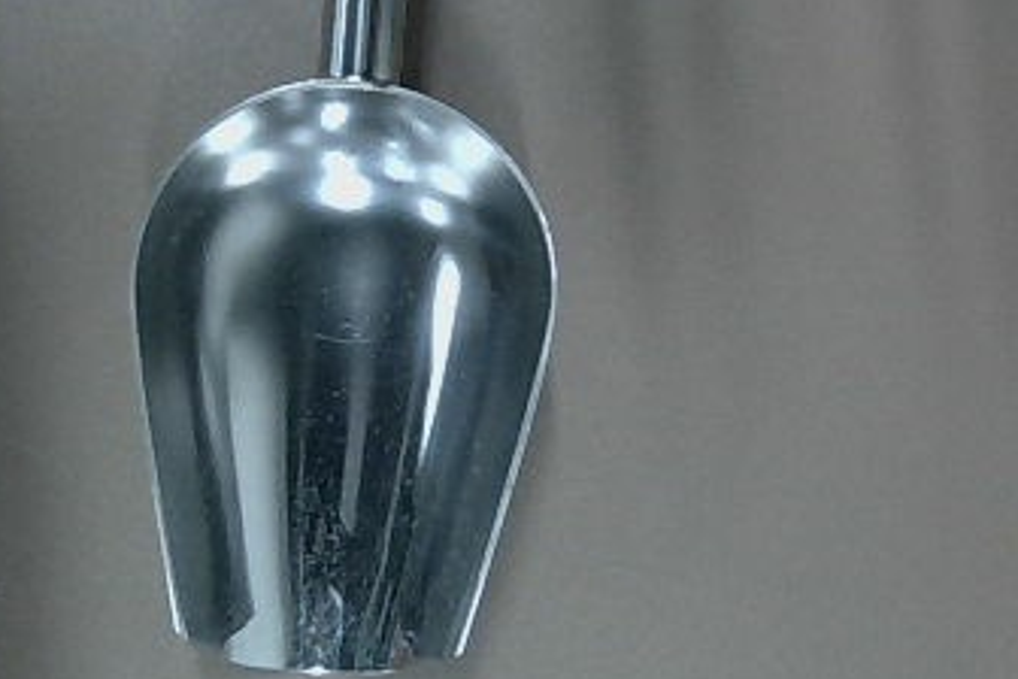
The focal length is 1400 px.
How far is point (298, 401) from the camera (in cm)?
32.8
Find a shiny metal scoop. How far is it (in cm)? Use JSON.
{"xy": [343, 283], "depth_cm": 32.1}
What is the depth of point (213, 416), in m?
0.328
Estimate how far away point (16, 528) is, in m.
0.353
